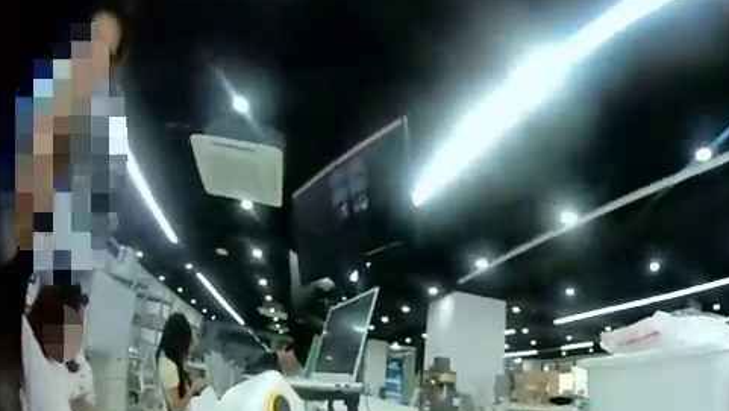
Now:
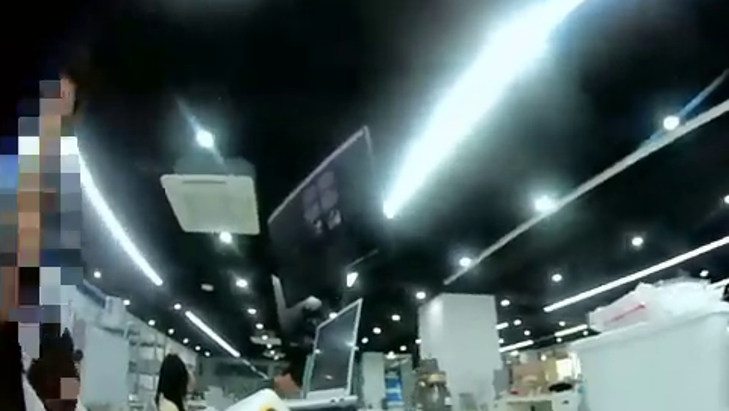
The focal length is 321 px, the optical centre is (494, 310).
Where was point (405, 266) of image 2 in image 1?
[421, 260]
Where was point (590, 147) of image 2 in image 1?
[621, 167]
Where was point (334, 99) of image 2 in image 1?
[374, 84]
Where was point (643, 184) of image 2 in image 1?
[668, 210]
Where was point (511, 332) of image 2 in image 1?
[517, 340]
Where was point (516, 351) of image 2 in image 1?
[519, 358]
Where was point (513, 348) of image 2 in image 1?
[516, 355]
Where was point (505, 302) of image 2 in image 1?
[516, 309]
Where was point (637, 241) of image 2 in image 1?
[654, 267]
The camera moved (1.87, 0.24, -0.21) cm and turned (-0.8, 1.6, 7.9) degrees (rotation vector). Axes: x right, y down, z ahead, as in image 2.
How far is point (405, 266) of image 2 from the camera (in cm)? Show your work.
Same point in image 1: (421, 260)
Lens distortion: small
With the camera's turn undone = (421, 260) rotated by (0.8, -1.6, -7.9) degrees = (405, 266)
Parallax in x = 405 - 405 = 0 px, too small to triangulate
Depth by eye ≈ 469.5 cm
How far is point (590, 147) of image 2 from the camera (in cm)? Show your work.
Same point in image 1: (621, 167)
Lens distortion: too large to triangulate
Depth by eye ≈ 264.8 cm
